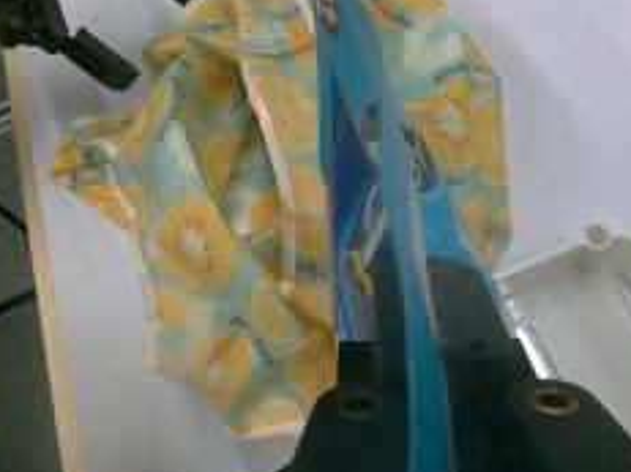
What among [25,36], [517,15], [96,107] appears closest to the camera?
[25,36]

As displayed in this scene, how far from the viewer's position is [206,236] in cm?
29.2

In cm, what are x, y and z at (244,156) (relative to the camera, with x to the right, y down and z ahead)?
(-4.6, -5.2, 40.3)

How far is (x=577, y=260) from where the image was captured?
32.2 cm

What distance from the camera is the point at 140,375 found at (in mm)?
380

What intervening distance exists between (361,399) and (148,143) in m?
0.28

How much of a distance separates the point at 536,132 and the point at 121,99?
0.31 m

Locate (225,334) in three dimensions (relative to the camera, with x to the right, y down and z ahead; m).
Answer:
(-0.044, 0.049, 0.295)

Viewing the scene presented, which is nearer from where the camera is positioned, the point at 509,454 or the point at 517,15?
the point at 509,454

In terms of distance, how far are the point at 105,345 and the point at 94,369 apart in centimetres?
1.7

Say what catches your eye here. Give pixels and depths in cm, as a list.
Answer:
- pouch [416, 331]: 8.8 cm

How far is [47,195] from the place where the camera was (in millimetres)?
458

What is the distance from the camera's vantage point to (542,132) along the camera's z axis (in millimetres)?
385

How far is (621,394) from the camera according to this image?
0.997ft

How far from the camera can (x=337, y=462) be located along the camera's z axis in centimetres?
6.3

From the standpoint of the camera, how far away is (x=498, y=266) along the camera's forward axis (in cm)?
35.4

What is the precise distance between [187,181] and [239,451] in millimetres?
160
